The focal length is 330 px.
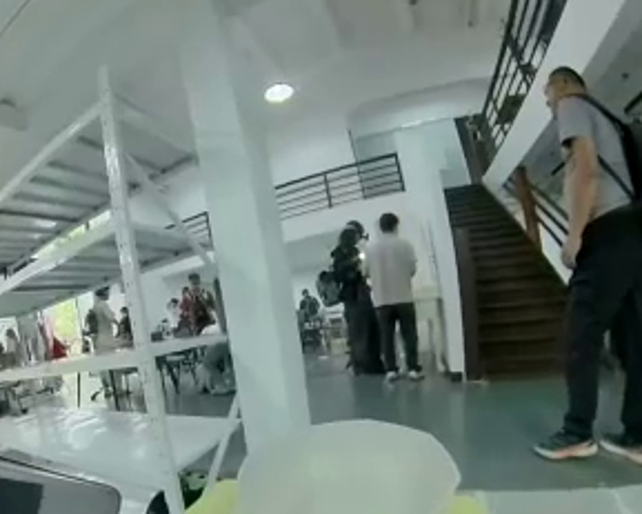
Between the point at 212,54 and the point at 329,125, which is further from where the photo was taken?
the point at 329,125

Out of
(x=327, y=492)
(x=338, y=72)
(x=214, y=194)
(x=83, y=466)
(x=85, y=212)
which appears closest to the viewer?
(x=327, y=492)

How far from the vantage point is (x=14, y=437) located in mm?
1151

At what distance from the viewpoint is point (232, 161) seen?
4.446ft

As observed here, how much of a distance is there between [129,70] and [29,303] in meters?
1.630

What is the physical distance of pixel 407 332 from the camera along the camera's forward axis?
3.304 metres

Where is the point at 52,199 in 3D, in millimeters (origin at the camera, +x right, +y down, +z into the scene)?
(-1290, -386, 1392)

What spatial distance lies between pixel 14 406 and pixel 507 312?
695.1 centimetres

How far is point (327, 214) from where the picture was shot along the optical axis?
7.060m

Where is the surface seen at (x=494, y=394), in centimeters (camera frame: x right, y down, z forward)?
(136.2, 93.5, 242.5)

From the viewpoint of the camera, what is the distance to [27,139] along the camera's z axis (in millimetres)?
2054

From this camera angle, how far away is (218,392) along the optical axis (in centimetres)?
350.5

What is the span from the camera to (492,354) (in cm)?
304.8

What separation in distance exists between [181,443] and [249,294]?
66.5 centimetres

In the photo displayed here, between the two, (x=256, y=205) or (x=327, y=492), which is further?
(x=256, y=205)

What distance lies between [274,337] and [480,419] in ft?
5.218

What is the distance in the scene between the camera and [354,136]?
7648 millimetres

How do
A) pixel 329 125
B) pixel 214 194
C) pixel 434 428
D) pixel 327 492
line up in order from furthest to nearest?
pixel 329 125, pixel 434 428, pixel 214 194, pixel 327 492

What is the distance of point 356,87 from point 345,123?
820 millimetres

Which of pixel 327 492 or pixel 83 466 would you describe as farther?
pixel 83 466

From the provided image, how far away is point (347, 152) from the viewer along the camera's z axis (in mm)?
7392

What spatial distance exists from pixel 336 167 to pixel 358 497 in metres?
7.247

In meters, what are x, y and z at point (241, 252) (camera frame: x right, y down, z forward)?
(-0.303, -0.025, 1.312)
